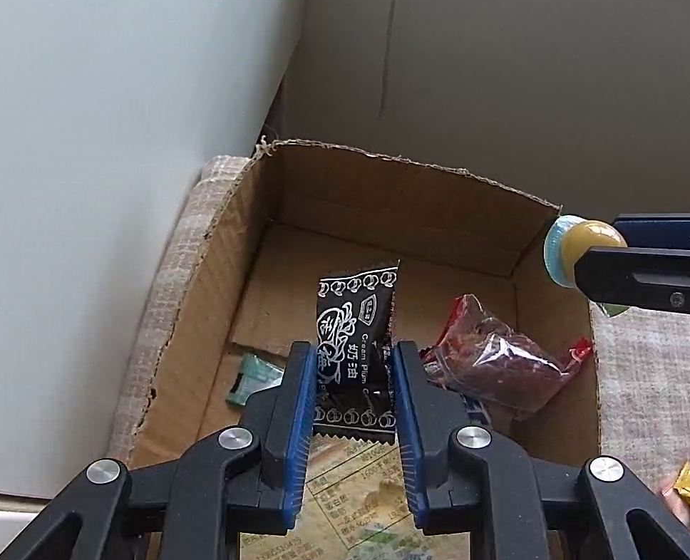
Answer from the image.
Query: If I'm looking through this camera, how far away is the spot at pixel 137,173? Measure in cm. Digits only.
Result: 19.5
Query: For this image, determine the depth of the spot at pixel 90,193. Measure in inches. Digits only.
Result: 6.1
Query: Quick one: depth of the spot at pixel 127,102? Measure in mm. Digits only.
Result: 165
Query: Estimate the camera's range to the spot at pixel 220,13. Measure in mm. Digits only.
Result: 243
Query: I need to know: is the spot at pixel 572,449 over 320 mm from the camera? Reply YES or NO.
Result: NO
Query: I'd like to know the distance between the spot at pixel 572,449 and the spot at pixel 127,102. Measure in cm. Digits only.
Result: 24.8
